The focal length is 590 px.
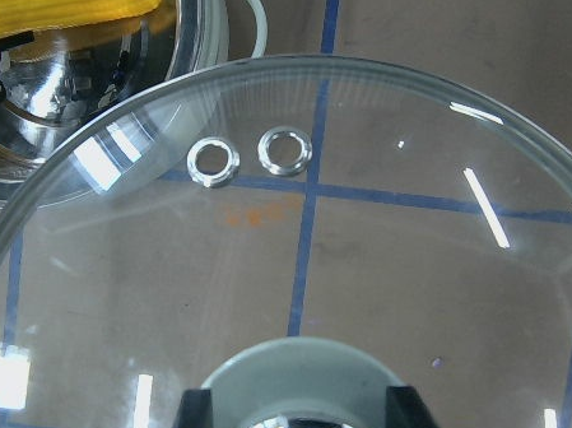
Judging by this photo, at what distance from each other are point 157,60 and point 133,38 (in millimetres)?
24

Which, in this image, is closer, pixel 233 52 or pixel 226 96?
pixel 226 96

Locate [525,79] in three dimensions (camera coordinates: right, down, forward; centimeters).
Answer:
(19.1, -10.7, 47.6)

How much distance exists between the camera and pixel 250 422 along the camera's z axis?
5.56 inches

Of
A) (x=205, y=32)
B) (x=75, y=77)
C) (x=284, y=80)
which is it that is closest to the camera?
(x=284, y=80)

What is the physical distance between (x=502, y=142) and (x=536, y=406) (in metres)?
0.354

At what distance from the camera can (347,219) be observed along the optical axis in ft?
1.540

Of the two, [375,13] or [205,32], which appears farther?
[375,13]

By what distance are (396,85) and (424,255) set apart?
28.2 centimetres

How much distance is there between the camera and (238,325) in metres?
0.466

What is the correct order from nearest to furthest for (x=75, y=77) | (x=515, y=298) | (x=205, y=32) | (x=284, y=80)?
1. (x=284, y=80)
2. (x=205, y=32)
3. (x=75, y=77)
4. (x=515, y=298)

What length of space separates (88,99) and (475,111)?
0.311 metres

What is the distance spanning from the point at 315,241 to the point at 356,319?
7.0 cm

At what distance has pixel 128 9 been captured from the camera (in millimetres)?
395

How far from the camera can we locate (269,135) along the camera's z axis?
231mm

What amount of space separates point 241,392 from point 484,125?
4.94 inches

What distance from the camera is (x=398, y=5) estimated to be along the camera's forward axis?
0.468 meters

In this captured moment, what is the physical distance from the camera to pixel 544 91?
47.8 cm

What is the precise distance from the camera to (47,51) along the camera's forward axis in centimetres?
42.2

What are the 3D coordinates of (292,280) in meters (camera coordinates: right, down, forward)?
(0.005, 0.053, 0.468)

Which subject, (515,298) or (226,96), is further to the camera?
(515,298)

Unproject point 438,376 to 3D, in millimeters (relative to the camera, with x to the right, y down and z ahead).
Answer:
(120, 128, 474)

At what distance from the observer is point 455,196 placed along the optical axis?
1.442 feet
